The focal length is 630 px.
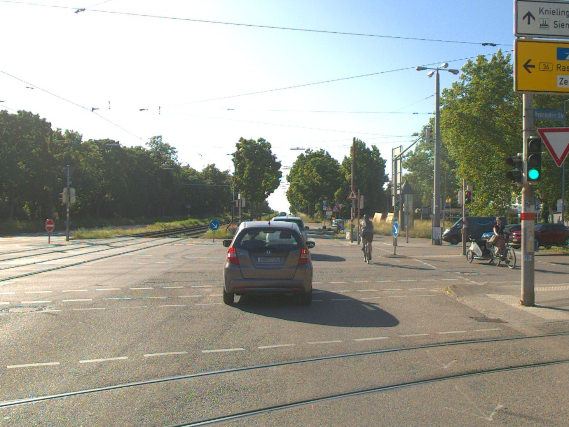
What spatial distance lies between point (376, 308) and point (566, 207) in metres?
46.4

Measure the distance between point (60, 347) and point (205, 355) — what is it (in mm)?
1935

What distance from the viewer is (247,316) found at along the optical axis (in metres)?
10.7

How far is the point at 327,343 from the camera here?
27.3 ft

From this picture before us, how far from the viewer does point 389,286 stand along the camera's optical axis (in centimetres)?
1558

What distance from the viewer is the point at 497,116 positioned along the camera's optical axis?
56.6 meters

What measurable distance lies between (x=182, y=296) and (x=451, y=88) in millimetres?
51830

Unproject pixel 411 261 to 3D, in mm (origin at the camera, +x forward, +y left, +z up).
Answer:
(23829, -4849, -1774)

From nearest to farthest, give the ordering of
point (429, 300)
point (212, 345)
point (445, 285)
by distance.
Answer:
1. point (212, 345)
2. point (429, 300)
3. point (445, 285)

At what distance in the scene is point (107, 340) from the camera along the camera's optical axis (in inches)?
338

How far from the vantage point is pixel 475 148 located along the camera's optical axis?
58.2 metres

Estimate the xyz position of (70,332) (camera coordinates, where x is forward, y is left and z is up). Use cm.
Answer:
(918, 305, -162)

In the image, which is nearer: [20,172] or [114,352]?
[114,352]

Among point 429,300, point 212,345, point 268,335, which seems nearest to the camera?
point 212,345

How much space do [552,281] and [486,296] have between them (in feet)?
15.4

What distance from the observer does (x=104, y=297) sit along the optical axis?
13.0 metres

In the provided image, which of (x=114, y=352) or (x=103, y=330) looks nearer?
(x=114, y=352)

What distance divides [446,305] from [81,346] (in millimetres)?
7070

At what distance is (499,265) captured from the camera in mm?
22783

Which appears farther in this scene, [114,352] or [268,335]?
[268,335]

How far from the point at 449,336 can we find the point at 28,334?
19.4ft

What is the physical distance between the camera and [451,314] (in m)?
11.1

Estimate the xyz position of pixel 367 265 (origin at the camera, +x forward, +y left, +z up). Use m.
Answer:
(22.08, -2.93, -1.75)
